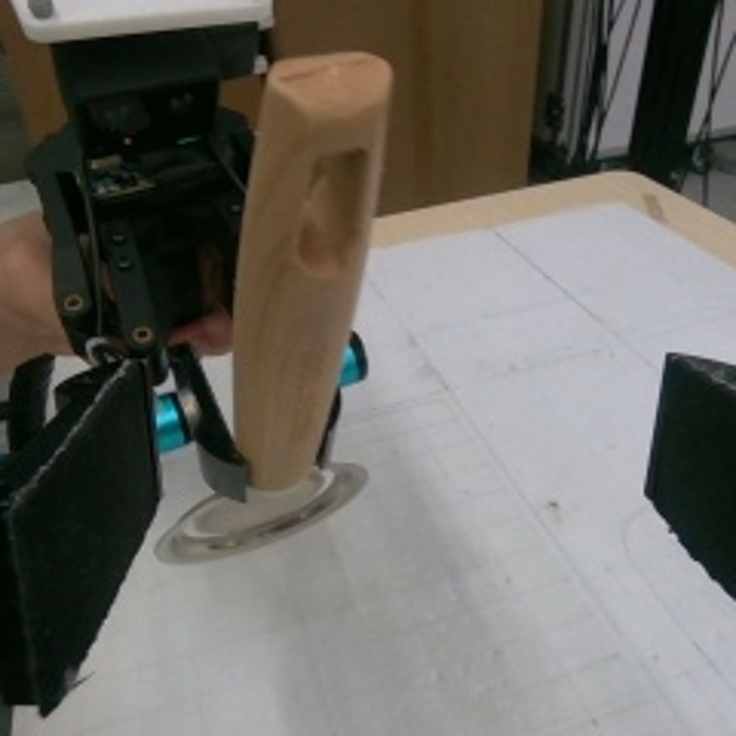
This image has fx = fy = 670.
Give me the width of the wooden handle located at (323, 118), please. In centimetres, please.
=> 1.9 cm
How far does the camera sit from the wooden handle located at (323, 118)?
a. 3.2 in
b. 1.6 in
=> a
